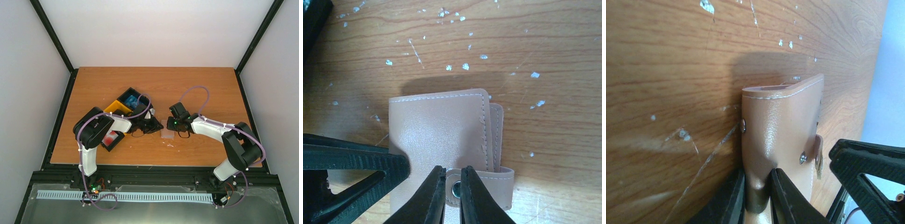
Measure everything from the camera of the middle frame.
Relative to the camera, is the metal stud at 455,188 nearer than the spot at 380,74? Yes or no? Yes
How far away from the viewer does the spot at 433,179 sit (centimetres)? 7.2 centimetres
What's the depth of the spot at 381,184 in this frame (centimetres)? 11.5 centimetres
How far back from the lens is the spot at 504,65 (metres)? 0.119 metres
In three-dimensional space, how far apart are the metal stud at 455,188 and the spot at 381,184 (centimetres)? 4.8 centimetres
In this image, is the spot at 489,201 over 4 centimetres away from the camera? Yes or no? Yes
